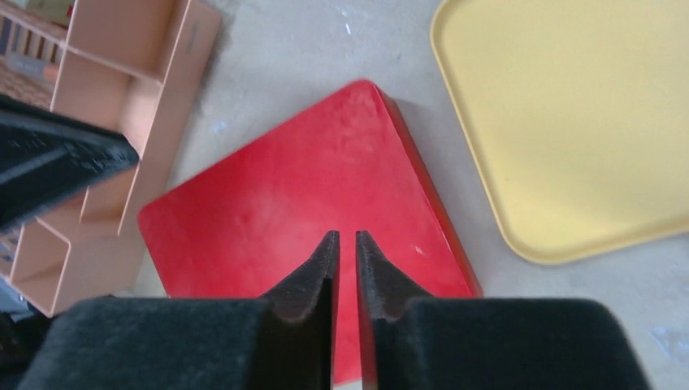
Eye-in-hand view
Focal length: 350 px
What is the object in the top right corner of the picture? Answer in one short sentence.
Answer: It is a pale yellow, shallow tray with a raised rim and rounded corners.
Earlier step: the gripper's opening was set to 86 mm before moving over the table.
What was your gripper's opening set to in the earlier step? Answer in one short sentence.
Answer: My gripper's opening was set to 86 mm.
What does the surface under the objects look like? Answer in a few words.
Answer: A smooth, pale grey surface
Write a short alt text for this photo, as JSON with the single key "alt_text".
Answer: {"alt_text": "Wrist-camera view of dark gripper fingers above a red block, with a yellow tray and a pinkish divided container nearby"}
What is the distance that the fingertips are from the tray at column 569, row 122?
Answer: 21.2 centimetres
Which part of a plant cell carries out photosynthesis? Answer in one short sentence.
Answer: Photosynthesis takes place in the chloroplasts.
